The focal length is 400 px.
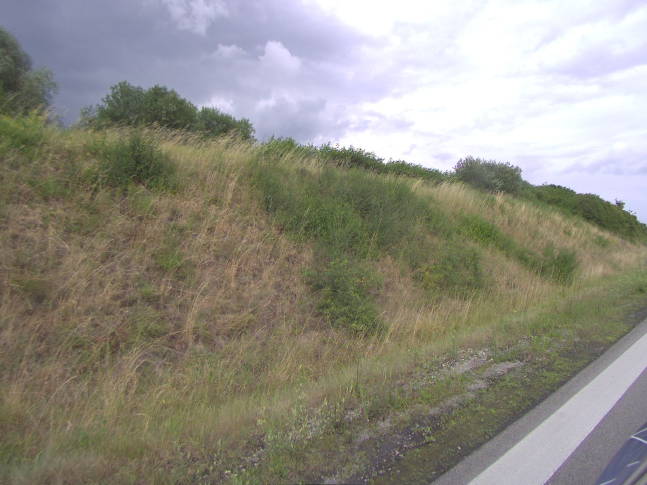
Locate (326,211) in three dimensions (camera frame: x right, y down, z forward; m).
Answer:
(0.09, -0.75, 10.28)

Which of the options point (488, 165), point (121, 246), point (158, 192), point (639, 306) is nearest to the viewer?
point (121, 246)

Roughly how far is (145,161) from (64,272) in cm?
432

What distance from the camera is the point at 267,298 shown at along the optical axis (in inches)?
284

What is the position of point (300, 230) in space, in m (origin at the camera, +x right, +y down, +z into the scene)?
(-0.55, -0.28, 9.57)

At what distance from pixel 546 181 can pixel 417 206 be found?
185 feet

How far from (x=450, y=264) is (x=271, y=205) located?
16.0 feet

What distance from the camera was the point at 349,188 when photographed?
40.8ft

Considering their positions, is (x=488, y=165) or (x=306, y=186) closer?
(x=306, y=186)

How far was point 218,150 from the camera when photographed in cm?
1112

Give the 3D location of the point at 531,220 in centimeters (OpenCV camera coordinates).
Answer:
(1215, -125, 2349)

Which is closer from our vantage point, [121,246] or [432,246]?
[121,246]

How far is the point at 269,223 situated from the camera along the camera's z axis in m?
9.45

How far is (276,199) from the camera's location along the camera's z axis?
10329mm

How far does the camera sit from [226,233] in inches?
324

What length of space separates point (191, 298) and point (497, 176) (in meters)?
47.9

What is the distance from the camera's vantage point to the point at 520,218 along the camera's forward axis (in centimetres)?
2345

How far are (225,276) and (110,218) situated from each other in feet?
7.52

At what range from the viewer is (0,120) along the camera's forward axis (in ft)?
24.9

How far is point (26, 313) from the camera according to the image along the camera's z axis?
5.01 metres

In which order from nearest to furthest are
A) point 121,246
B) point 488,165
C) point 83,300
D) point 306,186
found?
point 83,300 < point 121,246 < point 306,186 < point 488,165

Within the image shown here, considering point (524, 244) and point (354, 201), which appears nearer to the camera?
point (354, 201)

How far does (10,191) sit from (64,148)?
215 cm
